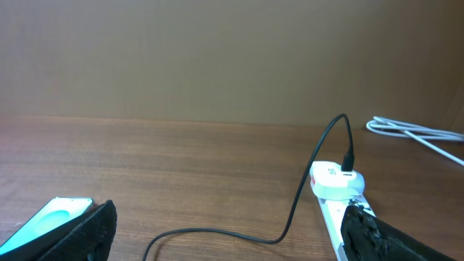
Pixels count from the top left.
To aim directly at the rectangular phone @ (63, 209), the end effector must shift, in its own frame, down.
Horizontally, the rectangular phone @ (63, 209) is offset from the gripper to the left.
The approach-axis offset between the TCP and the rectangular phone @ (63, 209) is 19 centimeters.
